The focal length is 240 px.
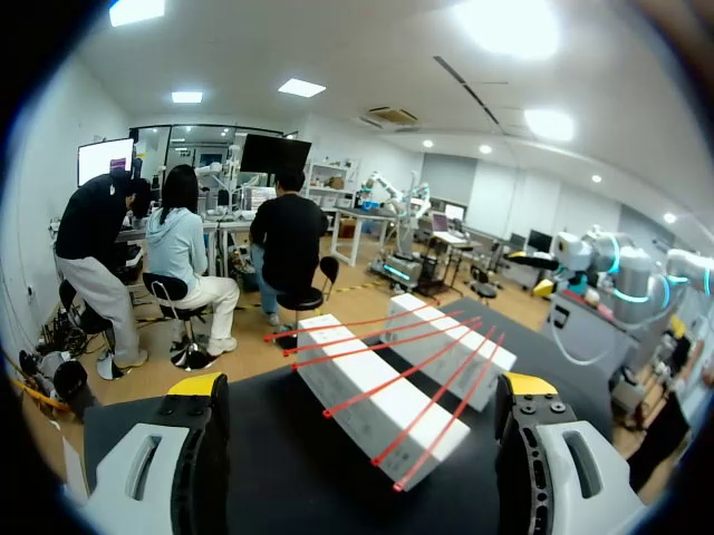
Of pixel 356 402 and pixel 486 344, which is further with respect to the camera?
pixel 486 344

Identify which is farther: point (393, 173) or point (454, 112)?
point (393, 173)

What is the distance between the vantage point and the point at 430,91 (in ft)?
7.447

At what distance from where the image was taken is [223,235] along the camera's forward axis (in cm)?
147.1

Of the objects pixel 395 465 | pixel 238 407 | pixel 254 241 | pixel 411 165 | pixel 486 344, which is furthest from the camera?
pixel 411 165

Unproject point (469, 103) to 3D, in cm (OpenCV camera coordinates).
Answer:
(140.1, -227.0, 225.4)

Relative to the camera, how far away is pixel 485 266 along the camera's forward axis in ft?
15.175

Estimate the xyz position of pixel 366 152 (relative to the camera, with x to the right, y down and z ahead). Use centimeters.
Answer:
(9.4, -284.9, 492.8)

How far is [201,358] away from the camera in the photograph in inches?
46.91

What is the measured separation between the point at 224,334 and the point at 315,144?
4.278 metres

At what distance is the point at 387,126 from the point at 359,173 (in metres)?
1.274

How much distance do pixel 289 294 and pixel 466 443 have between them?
4.486ft

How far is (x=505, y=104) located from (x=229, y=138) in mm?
5618

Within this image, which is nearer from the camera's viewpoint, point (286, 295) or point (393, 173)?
point (286, 295)

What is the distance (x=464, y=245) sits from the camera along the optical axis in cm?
243.0

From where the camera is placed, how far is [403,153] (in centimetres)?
552.0

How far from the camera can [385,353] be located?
0.487 m

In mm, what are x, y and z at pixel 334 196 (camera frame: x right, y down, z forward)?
(-600, -1679, 4814)

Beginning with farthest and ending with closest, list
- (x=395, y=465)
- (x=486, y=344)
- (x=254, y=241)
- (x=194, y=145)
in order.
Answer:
(x=194, y=145)
(x=254, y=241)
(x=486, y=344)
(x=395, y=465)

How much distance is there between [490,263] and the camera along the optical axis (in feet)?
13.900

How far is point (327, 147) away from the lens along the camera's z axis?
14.479ft

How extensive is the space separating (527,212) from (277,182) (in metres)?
4.788
